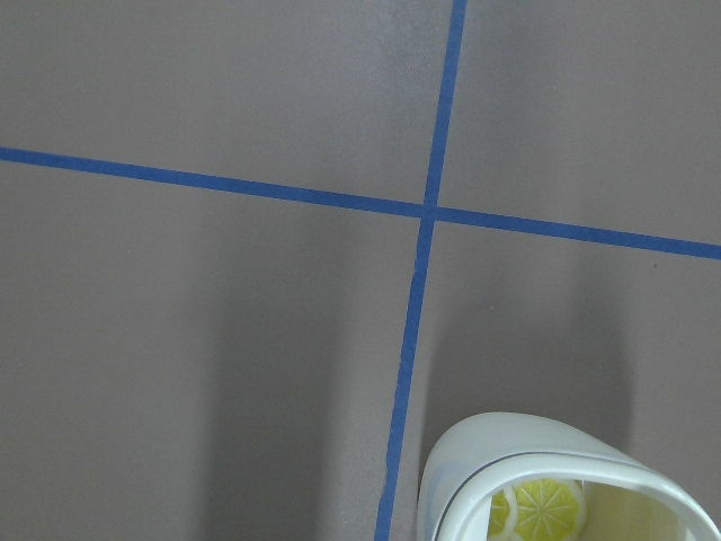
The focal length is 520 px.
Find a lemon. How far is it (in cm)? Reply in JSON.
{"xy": [552, 504], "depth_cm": 35.7}
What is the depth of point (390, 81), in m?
0.39
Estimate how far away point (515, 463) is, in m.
0.24
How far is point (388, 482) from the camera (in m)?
0.37
